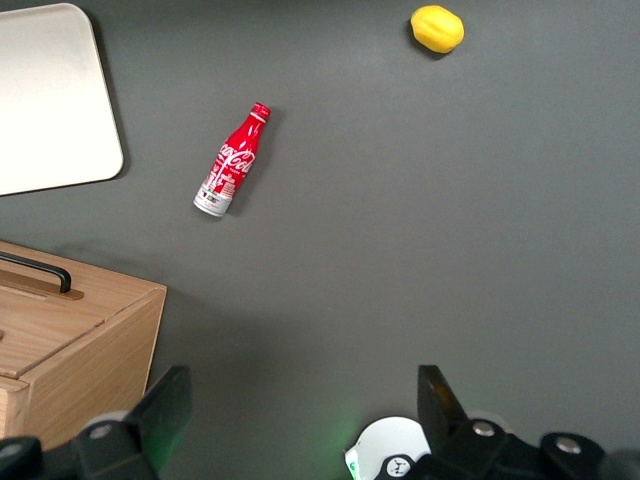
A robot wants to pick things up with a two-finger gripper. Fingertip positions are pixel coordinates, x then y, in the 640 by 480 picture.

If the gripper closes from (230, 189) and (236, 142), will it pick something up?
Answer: No

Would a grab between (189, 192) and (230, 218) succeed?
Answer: No

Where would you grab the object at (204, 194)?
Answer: [[217, 148], [256, 170]]

